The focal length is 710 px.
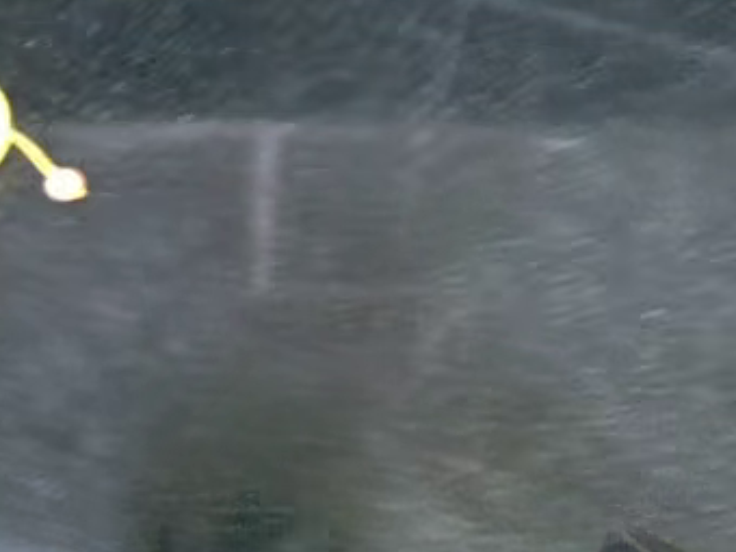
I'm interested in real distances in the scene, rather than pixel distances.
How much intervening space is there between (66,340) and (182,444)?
0.057m

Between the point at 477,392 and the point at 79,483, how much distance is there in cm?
14.1

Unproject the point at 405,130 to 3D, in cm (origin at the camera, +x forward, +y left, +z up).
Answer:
(28.8, -1.4, 5.7)

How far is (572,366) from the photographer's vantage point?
266mm

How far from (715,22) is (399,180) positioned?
0.156 metres

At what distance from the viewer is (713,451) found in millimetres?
263

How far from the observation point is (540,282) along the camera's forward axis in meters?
0.275

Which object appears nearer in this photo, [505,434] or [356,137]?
[505,434]

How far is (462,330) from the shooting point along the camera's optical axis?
264 mm

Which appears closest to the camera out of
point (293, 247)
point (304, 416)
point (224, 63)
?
point (304, 416)

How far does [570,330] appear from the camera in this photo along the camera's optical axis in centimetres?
27.1

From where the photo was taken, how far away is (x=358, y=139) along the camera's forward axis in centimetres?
28.4

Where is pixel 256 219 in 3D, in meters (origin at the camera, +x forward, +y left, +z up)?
(0.266, 0.042, 0.021)

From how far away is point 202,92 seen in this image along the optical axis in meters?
0.282

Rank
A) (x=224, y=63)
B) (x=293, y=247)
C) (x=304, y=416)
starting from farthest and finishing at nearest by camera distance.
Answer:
(x=224, y=63), (x=293, y=247), (x=304, y=416)

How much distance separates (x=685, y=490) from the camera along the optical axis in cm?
25.7

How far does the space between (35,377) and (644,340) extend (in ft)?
0.718

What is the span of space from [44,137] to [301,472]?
16.3 centimetres

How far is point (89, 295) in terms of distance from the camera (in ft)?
0.809

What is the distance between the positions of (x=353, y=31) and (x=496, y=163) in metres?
0.080

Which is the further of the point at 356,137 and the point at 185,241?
the point at 356,137

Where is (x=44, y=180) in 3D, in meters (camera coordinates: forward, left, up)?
(0.259, 0.124, 0.037)
